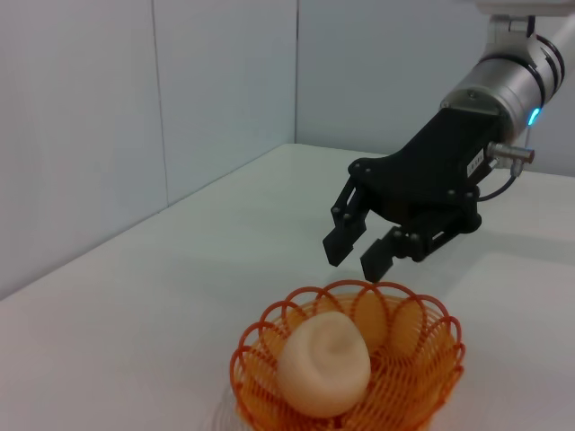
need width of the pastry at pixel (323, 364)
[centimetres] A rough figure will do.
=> around 6 centimetres
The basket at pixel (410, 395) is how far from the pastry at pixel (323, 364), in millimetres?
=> around 69 millimetres
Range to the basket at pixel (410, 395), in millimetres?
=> around 360 millimetres
